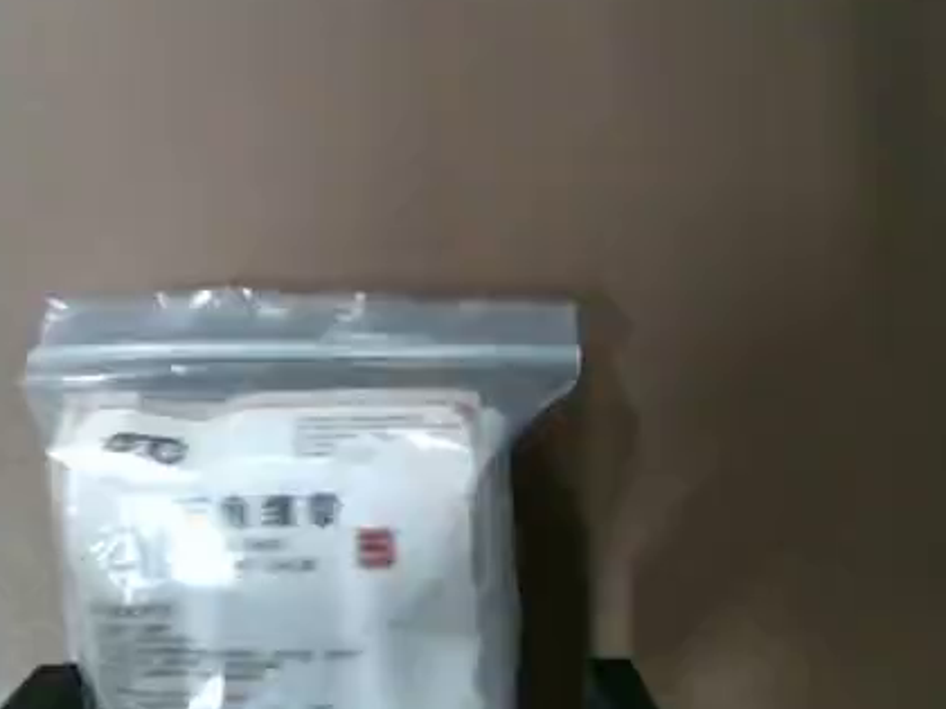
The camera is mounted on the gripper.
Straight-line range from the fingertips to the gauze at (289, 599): 1.3 inches.
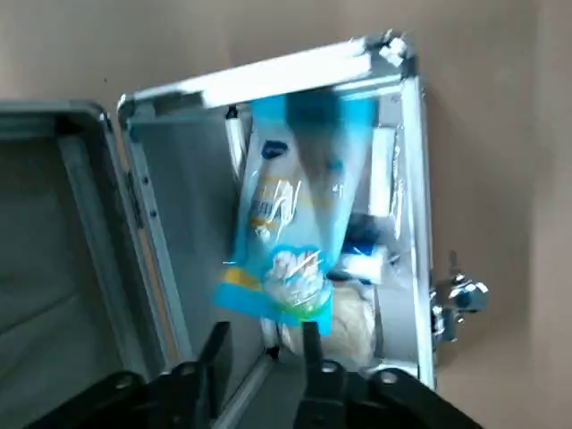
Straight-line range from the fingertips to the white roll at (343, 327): 5.9 inches.
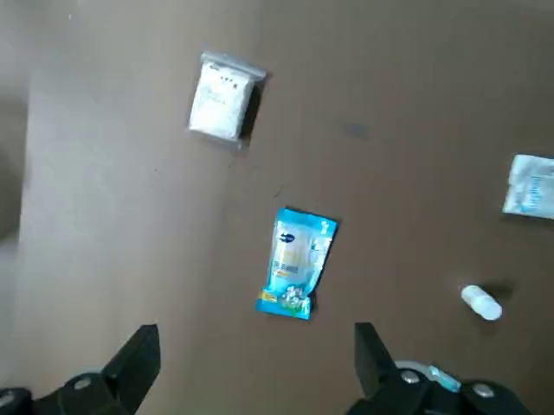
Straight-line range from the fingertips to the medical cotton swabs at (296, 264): 15.1 inches.
